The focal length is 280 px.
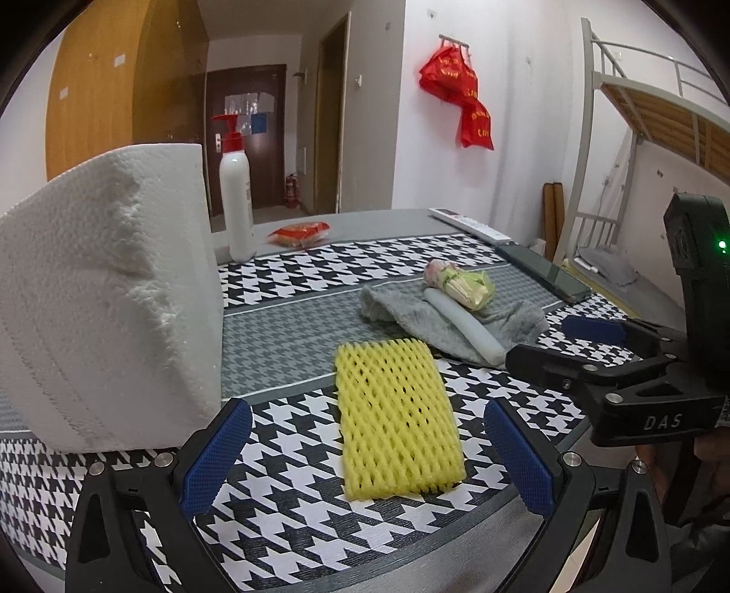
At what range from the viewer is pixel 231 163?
0.271 m

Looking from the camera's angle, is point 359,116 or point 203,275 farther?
point 359,116

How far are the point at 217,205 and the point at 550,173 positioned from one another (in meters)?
3.751

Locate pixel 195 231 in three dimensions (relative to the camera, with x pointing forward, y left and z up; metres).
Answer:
(0.161, 0.118, 0.059)

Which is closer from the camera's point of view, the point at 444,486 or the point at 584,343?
the point at 444,486

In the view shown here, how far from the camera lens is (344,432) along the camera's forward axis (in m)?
0.150

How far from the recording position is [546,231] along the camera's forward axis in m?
1.853

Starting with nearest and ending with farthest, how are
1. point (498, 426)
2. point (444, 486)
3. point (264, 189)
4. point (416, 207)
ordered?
point (498, 426), point (444, 486), point (416, 207), point (264, 189)

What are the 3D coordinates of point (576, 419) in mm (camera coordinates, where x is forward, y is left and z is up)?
(160, -160, -78)

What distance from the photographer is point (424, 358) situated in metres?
0.196

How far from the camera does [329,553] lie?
0.098 m

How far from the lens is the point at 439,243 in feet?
1.396

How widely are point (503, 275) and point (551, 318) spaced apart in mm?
102

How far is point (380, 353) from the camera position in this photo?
19.9 cm

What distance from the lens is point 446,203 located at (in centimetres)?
147.6

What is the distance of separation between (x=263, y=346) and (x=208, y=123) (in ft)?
12.531

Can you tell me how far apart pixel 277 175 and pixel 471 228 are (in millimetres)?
3583

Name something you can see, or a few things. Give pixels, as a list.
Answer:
- yellow foam net sleeve [397,415]
- white foam box [105,301]
